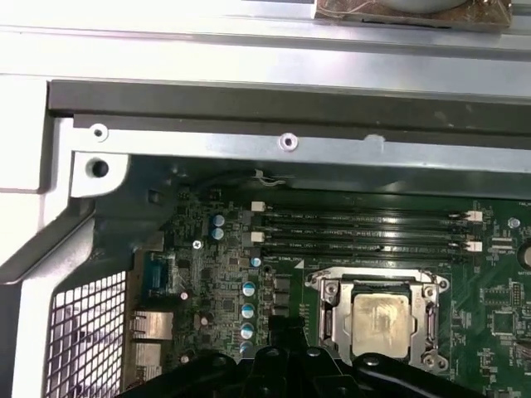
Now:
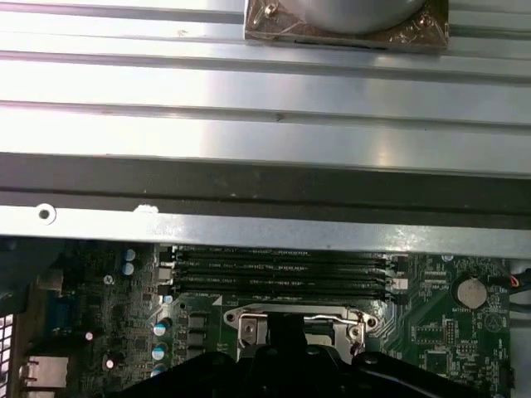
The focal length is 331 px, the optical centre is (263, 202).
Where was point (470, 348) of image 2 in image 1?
out of view
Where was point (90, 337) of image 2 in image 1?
[184, 297]
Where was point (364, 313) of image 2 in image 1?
[437, 276]
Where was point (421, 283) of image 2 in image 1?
[489, 248]
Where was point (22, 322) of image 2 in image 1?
[131, 279]
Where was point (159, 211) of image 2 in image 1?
[386, 140]
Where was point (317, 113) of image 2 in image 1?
[383, 89]
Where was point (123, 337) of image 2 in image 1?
[211, 299]
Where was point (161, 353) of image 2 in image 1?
[251, 312]
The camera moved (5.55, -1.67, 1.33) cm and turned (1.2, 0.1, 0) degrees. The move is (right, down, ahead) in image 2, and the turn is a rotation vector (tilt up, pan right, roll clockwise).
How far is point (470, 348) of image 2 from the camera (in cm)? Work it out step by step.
In image 1: out of view, so can't triangulate
Depth by eye ≈ 22.0 cm
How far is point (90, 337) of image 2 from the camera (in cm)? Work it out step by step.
In image 1: (184, 297)
Lens distortion: small
Without the rotation = (184, 297) rotated by (-1.2, -0.1, 0) degrees = (183, 305)
Parallax in x = 183 - 90 = 93 px
Pixels from centre = 183 - 263 = -80 px
Depth = (focal length × move right - pixels from centre × move ahead) / parallax = (331 × 5.55 - (-80) × 1.33) / 93 = (1837.05 - (-106.4)) / 93 = 1943.45 / 93 = 20.9 cm
